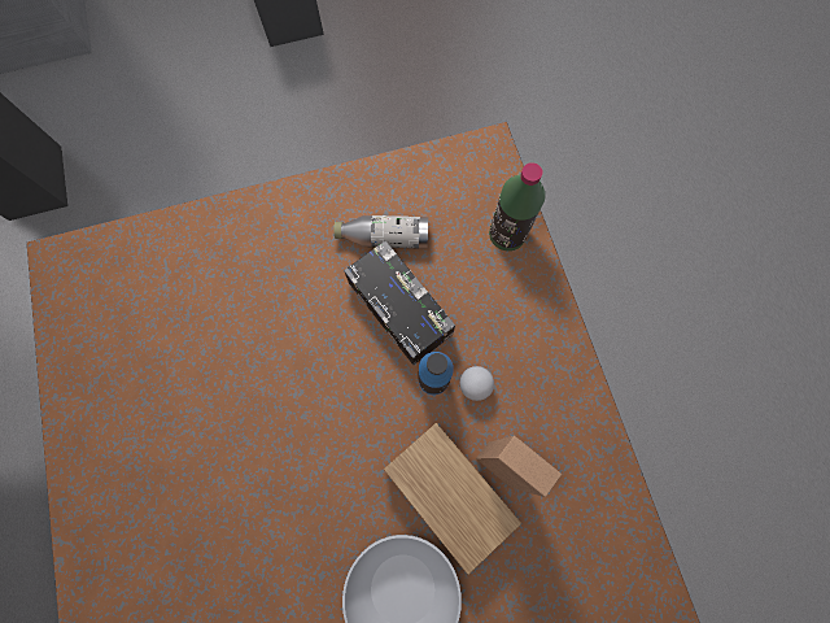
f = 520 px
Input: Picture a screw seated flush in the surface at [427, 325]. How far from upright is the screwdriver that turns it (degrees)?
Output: 0 degrees
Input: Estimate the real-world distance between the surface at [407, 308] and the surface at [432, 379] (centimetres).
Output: 14.3 cm
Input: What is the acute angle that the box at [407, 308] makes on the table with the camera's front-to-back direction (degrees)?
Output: 37 degrees
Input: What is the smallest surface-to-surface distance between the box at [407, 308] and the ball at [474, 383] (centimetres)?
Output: 6.4 cm
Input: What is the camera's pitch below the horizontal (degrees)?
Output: 74 degrees
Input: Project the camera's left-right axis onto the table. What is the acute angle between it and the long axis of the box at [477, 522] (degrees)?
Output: 50 degrees
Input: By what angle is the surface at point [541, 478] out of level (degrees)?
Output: 0 degrees
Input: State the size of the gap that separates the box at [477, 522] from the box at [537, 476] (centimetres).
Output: 1.6 cm
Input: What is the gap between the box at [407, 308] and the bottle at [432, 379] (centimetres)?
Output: 1.4 cm
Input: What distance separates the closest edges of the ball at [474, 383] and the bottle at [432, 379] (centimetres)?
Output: 1.7 cm
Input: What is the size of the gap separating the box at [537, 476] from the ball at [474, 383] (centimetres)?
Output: 6.8 cm
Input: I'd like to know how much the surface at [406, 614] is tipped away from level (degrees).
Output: 0 degrees
